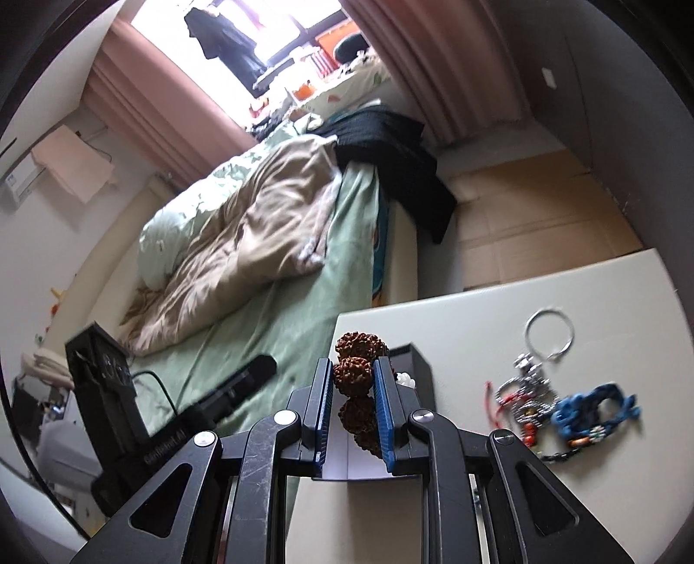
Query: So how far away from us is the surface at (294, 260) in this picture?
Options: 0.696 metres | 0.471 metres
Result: 0.471 metres
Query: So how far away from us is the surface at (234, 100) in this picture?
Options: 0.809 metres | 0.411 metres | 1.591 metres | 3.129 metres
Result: 1.591 metres
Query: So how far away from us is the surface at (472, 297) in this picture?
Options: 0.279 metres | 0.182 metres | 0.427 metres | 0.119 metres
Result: 0.279 metres
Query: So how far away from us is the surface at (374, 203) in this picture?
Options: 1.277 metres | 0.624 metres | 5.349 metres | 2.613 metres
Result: 0.624 metres
